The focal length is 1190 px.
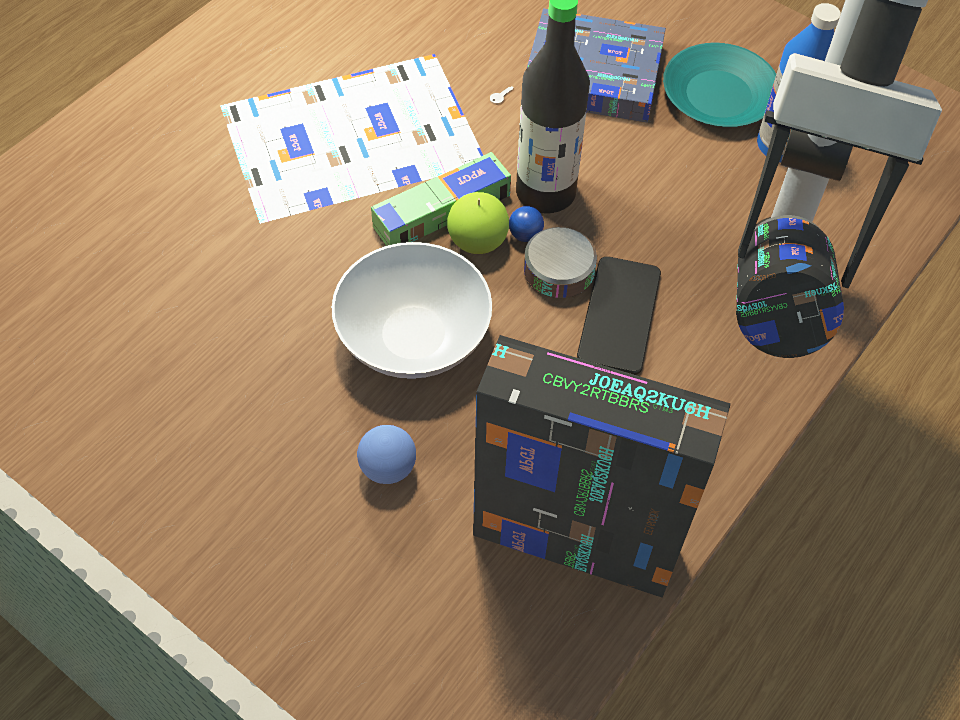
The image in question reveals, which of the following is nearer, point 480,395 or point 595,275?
point 480,395

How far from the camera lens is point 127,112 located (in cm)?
155.6

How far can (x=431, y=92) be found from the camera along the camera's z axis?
1584 millimetres

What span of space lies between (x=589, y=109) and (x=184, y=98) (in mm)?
534

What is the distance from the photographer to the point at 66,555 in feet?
2.615

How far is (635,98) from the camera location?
1.534 meters

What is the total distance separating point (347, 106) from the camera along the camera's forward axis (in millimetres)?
1568

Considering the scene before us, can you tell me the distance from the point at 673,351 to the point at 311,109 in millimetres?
581

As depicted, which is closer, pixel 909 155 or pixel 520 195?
pixel 909 155

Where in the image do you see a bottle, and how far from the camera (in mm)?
[552, 116], 1333 mm

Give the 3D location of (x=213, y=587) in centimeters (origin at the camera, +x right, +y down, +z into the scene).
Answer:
(-27.0, 23.0, 120.6)

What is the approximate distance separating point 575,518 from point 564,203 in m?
0.485

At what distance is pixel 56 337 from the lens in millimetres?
1366

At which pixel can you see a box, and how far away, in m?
(437, 200), 1.432 m

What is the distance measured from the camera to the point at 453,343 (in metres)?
1.362

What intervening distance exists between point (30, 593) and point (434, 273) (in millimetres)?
555

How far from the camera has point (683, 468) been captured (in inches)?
38.69

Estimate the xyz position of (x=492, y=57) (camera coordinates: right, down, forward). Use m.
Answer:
(0.017, -0.412, 1.621)

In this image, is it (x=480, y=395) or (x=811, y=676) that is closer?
(x=480, y=395)
